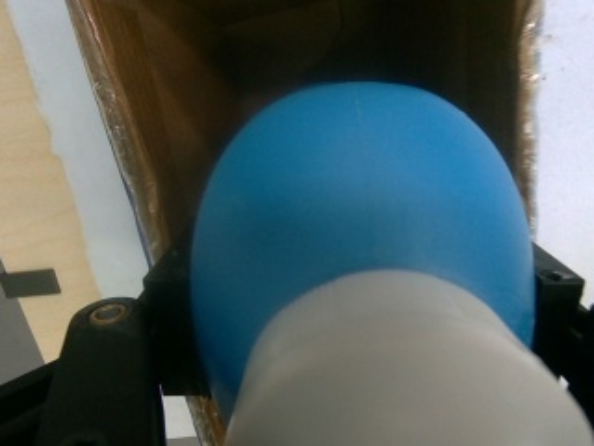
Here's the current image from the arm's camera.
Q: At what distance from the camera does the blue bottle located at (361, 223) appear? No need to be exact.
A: Estimated at 8 cm.
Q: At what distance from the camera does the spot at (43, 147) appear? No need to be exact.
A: Estimated at 28 cm.
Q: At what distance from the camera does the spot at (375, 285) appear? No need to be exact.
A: Estimated at 7 cm.
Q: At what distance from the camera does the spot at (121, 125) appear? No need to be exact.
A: Estimated at 10 cm.
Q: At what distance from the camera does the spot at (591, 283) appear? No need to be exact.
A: Estimated at 27 cm.
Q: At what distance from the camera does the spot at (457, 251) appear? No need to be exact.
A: Estimated at 8 cm.
